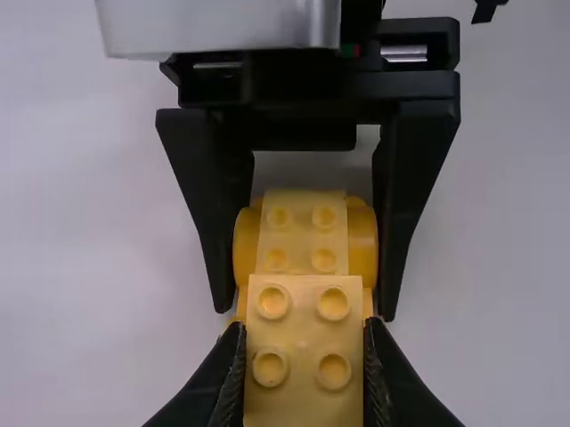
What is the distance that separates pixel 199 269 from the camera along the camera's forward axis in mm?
162

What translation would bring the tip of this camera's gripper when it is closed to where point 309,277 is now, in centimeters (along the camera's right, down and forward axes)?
(0.4, -1.7, 0.4)

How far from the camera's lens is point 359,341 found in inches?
3.63

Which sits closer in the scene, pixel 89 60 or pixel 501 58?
pixel 501 58

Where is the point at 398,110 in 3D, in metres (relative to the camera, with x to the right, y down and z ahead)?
(0.033, -0.033, 0.108)

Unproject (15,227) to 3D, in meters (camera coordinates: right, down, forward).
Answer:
(-0.148, 0.006, 0.184)

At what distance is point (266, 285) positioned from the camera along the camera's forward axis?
0.10m

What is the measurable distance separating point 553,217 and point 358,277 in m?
0.12

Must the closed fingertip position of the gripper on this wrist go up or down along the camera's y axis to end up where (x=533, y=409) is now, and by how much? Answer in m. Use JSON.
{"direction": "down", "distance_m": 0.035}

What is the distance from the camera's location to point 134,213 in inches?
7.14

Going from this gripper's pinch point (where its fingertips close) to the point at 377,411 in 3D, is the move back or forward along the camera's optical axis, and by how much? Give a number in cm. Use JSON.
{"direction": "back", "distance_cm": 2.4}

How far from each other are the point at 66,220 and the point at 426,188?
17.8 cm

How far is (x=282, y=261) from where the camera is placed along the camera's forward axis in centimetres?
11.9

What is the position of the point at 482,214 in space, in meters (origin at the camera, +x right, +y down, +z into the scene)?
(0.090, -0.001, 0.165)

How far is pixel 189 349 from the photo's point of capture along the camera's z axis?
0.473ft

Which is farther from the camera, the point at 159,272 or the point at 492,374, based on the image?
the point at 159,272

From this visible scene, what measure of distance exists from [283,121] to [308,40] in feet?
0.24

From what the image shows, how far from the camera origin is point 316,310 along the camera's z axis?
0.314ft

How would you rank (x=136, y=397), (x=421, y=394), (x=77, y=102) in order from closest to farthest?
(x=421, y=394)
(x=136, y=397)
(x=77, y=102)

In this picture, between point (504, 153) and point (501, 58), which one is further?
point (501, 58)

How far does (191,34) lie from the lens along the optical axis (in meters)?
0.08

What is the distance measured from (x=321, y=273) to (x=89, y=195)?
146 mm

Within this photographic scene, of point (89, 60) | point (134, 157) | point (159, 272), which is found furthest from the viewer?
point (89, 60)

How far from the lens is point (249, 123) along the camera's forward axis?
0.15 meters

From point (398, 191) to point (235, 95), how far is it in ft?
0.20

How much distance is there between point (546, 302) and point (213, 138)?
0.484ft

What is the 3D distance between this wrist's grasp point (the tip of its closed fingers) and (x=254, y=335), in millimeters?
11
